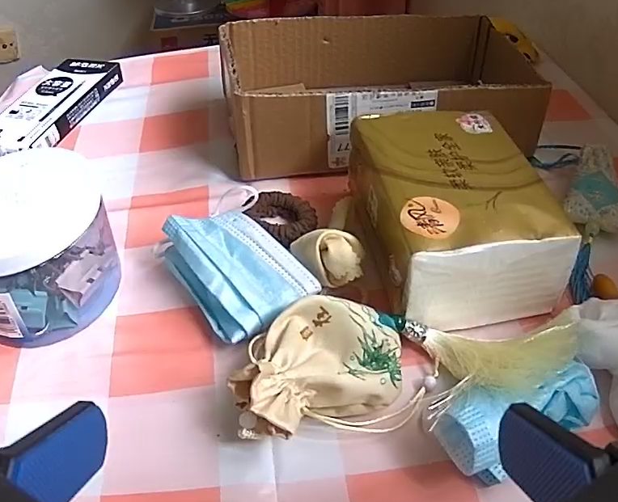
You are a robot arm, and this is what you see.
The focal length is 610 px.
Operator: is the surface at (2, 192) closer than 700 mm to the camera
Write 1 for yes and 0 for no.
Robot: 1
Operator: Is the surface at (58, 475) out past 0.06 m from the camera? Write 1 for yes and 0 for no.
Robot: 1
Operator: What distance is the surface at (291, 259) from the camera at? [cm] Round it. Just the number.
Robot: 32
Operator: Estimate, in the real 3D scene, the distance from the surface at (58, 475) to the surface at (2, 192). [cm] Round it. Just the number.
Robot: 23
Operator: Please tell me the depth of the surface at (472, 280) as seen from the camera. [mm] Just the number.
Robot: 288
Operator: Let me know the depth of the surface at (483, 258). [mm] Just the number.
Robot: 280
